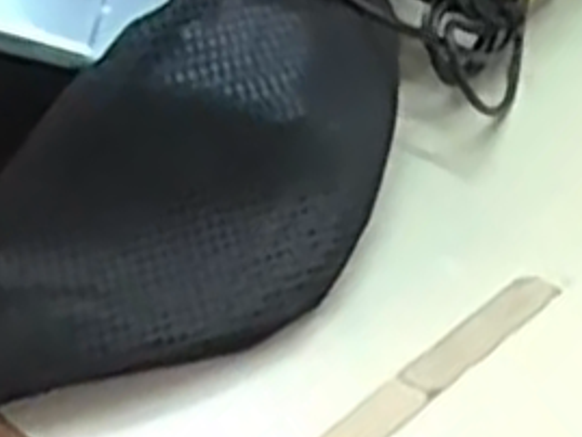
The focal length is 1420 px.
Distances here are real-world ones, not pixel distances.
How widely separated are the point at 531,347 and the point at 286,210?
0.083 m

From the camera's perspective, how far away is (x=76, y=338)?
414 mm

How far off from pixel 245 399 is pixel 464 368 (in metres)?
0.064

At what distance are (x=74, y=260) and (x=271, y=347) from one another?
0.064 metres

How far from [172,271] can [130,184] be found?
2.8 cm

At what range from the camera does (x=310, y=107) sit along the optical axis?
0.447 m

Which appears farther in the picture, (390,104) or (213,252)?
(390,104)

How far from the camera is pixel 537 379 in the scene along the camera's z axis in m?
0.427

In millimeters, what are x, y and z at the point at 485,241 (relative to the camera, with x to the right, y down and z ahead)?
(61, 7, 449)

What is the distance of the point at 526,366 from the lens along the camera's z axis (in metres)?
0.428

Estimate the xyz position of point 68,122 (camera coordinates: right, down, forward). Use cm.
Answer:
(-6.5, -2.8, 41.0)

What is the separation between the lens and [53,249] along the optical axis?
0.413 metres

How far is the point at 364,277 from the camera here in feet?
1.444

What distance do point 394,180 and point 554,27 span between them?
0.414ft

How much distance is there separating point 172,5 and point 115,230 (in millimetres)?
73

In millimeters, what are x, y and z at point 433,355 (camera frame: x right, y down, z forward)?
(42, 40, 424)

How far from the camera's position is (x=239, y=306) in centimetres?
42.1

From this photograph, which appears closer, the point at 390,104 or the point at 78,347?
the point at 78,347

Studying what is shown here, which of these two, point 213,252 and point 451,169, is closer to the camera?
point 213,252

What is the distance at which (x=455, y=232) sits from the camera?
452mm

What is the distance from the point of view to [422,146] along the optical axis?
1.584ft
